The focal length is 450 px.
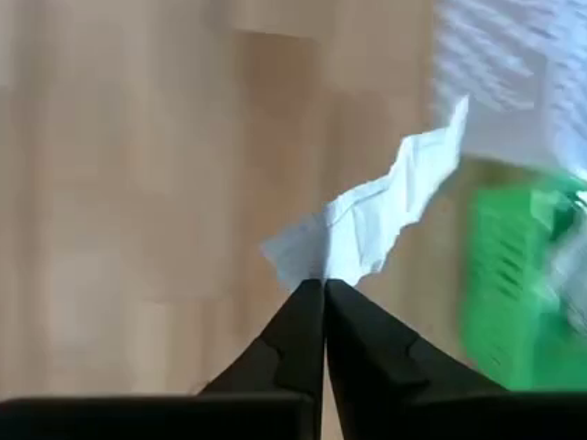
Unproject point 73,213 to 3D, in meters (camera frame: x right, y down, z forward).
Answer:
(-0.089, -0.003, 0.181)

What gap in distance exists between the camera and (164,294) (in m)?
0.198

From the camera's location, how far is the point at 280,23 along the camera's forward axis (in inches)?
7.67

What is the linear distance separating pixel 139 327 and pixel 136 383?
0.026 m

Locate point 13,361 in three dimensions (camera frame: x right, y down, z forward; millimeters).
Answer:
(-115, 58, 182)

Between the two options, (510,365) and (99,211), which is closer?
(99,211)

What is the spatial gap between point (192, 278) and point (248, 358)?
0.457 ft

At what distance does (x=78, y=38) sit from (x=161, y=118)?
42 mm

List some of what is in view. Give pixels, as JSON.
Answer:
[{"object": "white sachet", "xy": [382, 211]}]

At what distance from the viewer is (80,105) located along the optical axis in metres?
0.175

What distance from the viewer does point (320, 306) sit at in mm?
88

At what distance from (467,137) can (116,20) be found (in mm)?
173

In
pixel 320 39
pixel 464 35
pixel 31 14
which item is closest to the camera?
pixel 31 14

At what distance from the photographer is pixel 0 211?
17.2 cm

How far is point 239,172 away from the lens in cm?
20.0

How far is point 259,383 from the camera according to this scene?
0.059 meters

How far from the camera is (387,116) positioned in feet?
0.718

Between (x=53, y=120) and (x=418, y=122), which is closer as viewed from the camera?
(x=53, y=120)
